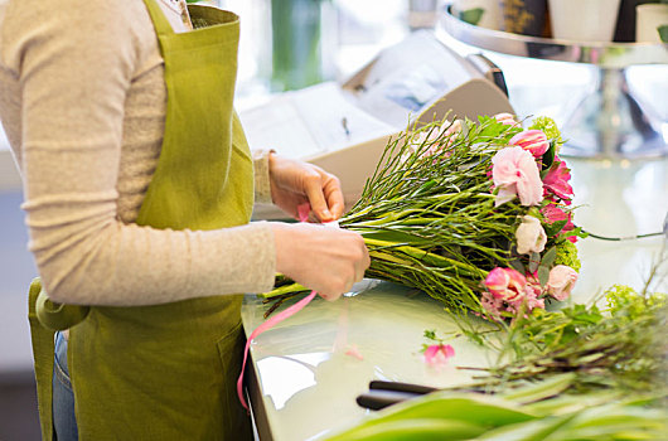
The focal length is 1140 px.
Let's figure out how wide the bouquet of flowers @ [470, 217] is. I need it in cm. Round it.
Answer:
Roughly 23 cm.
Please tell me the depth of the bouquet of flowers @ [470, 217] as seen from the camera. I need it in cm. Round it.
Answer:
It's about 133 cm away.
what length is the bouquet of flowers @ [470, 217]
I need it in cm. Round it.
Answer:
Somewhere around 36 cm.
